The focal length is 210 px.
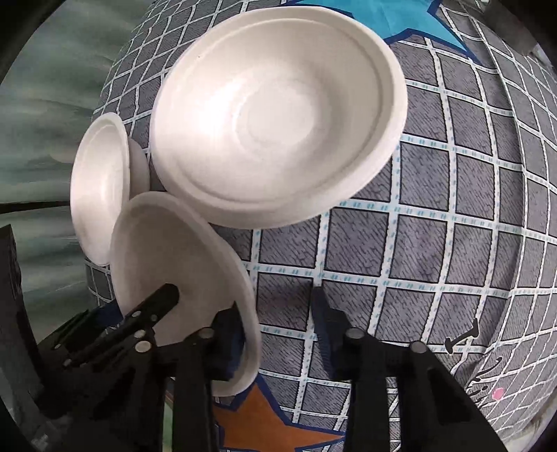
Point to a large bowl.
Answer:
[278,111]

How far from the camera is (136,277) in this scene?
141 millimetres

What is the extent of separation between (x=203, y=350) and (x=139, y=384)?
2.8 cm

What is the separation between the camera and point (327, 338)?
3.09 inches

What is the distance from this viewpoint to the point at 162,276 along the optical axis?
14.9cm

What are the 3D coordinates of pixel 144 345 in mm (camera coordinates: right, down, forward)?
(-52, 43, 63)

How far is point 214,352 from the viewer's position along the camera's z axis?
0.221 feet

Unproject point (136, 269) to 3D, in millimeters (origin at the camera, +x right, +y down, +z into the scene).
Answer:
(-112, 27, 141)

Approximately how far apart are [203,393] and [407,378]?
6.7cm

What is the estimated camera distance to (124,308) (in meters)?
0.13

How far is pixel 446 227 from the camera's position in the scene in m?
0.12

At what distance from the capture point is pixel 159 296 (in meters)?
0.12

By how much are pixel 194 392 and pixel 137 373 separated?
0.02 metres

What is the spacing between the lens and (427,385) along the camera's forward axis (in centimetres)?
4.4
